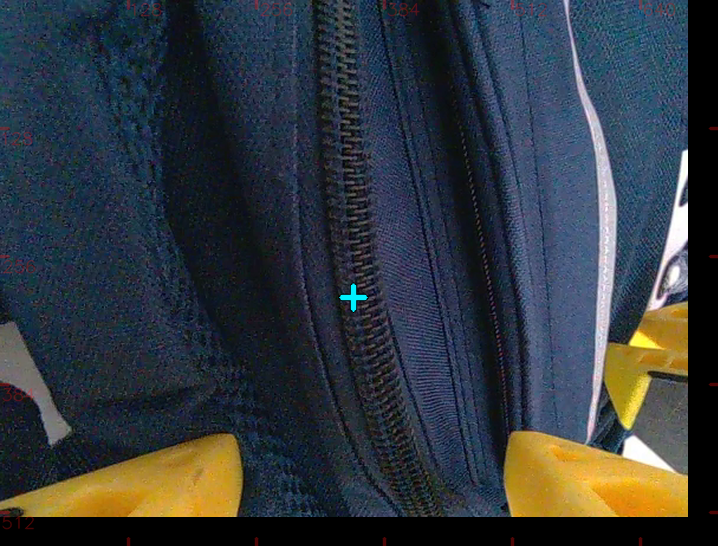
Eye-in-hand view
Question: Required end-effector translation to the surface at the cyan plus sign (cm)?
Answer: Left 0.4 centimeters, up 3.0 centimeters, forward 1.2 centimeters.

